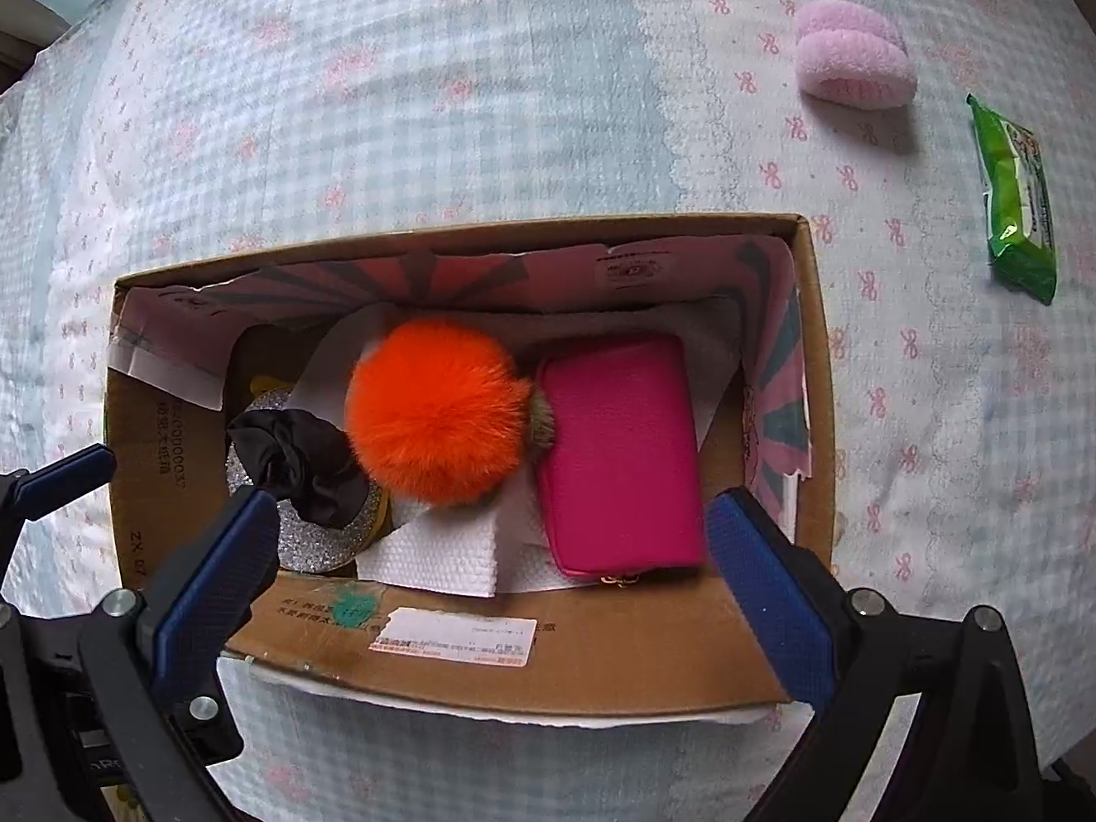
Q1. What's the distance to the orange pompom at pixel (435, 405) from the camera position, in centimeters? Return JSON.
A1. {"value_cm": 18.3}

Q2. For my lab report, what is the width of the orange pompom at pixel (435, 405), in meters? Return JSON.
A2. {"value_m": 0.071}

